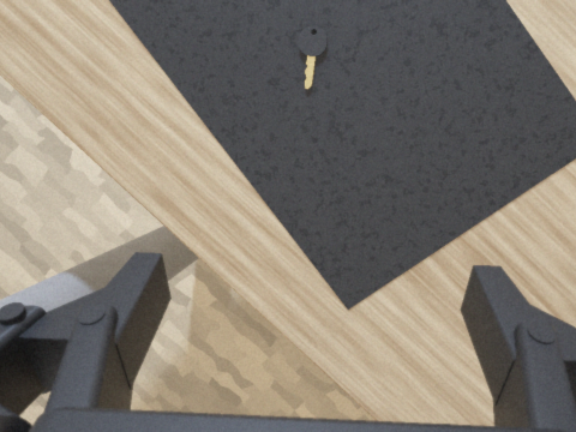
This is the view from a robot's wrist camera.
The depth at the key located at (312, 49) is 317 mm.
The actual distance between the surface at (81, 215) and the key located at (312, 49) is close to 998 mm.
From the lens, the surface at (191, 310) is about 1138 mm away.
The estimated depth of the surface at (432, 108) from the camera is 312 mm.
The range from the camera to the surface at (171, 142) is 354 mm.
Of the surface at (175, 330) and the surface at (333, 226), the shallower in depth is the surface at (333, 226).
